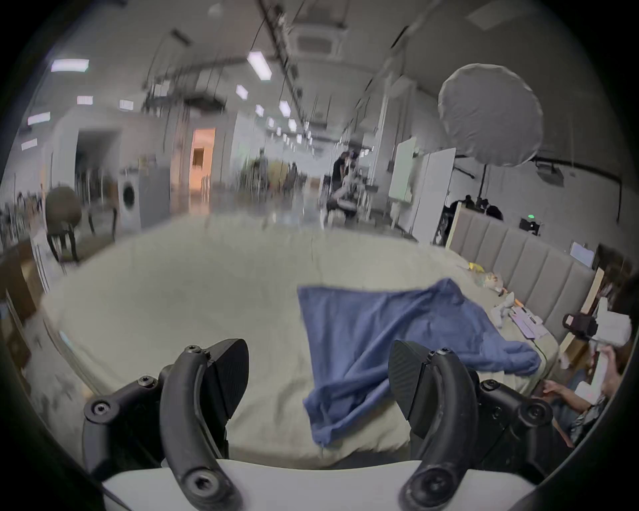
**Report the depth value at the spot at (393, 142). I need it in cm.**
Depth: 520 cm.

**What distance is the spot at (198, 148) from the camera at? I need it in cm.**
Roughly 554 cm from the viewpoint.

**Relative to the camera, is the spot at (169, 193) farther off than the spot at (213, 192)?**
no

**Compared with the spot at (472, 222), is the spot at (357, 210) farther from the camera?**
yes

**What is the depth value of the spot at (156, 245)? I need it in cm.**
59 cm, roughly.

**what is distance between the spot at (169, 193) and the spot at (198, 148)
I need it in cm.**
Just about 545 cm.

